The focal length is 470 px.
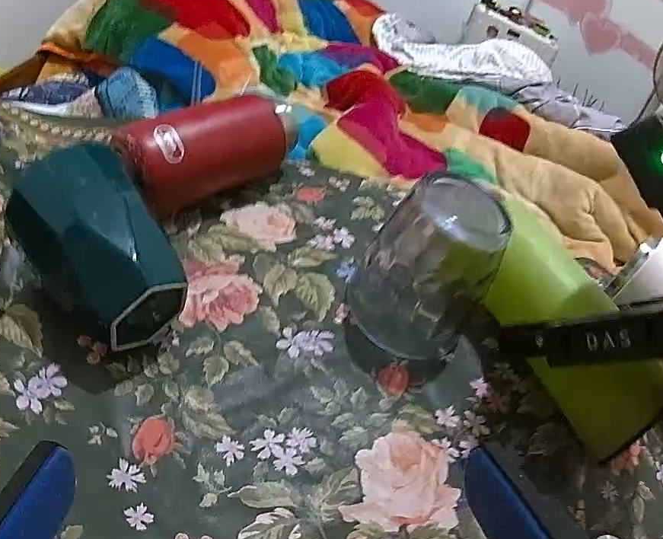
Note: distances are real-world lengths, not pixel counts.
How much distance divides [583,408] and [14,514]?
0.815 ft

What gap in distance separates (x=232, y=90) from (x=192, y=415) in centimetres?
47.9

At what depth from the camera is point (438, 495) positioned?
0.202 m

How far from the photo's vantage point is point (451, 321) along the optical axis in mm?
238

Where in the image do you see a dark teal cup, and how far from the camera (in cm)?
(93, 249), 17.8 cm

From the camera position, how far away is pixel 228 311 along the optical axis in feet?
0.803

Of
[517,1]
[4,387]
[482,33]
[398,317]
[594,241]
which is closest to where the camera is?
[4,387]

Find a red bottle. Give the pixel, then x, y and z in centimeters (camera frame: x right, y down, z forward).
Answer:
[208, 150], at (-7.0, -7.1, 26.4)

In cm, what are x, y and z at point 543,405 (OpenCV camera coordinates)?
(13.1, 7.9, 25.7)

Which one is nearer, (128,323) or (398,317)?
(128,323)

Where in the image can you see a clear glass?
[429, 273]

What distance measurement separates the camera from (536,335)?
0.229 m

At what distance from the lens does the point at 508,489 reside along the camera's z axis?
8.8cm

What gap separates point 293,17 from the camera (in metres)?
0.829

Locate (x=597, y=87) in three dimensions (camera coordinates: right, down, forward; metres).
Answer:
(1.296, -0.890, 1.864)

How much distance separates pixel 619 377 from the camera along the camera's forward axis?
0.201m

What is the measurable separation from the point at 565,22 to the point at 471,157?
1698 millimetres

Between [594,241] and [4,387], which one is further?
[594,241]

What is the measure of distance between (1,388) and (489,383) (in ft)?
0.858

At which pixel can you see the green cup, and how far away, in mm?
(601,402), 207 mm

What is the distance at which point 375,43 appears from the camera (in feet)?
3.078

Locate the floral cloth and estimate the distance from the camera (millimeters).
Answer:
(237, 477), 184 millimeters

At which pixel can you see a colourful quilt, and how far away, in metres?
[269, 28], 0.740 metres
